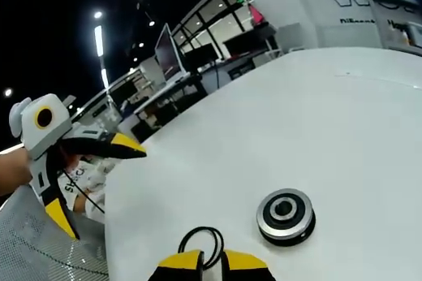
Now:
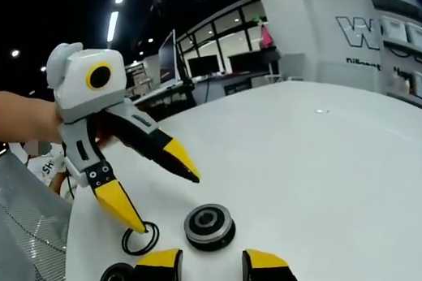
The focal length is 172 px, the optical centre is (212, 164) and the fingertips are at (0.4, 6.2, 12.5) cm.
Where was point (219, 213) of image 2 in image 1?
[298, 200]
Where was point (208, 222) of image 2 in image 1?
[287, 214]
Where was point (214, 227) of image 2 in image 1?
[295, 219]
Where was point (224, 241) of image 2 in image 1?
[304, 235]
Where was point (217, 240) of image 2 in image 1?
[298, 234]
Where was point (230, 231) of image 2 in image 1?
[311, 222]
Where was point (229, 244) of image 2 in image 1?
[308, 237]
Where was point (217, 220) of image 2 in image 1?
[297, 210]
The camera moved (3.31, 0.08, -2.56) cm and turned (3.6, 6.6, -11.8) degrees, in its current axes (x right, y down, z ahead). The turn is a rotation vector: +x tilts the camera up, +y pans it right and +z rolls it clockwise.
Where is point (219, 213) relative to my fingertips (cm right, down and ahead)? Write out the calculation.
Match in image 1: (298, 200)
Lens distortion: too large to triangulate
Estimated depth ~ 14.6 cm
Right of the camera = (x - centre x) * depth / focal length = (219 - 212) * 14.6 / 172 = 0.6 cm
Down from the camera = (y - centre y) * depth / focal length = (213 - 164) * 14.6 / 172 = 4.2 cm
From the fingertips = (right, down, depth) - fingertips = (0.6, 4.2, 14.6) - (0.4, 6.2, 12.5) = (0.2, -2.0, 2.1) cm
Between the fingers? no
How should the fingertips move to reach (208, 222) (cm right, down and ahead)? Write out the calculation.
Match in image 1: (287, 214)
Lens distortion: too large to triangulate
Estimated depth ~ 13.9 cm
Right of the camera ~ -0.4 cm
Down from the camera ~ 4.9 cm
From the fingertips = (right, down, depth) - fingertips = (-0.4, 4.9, 13.9) - (0.4, 6.2, 12.5) = (-0.8, -1.3, 1.4) cm
Between the fingers? maybe
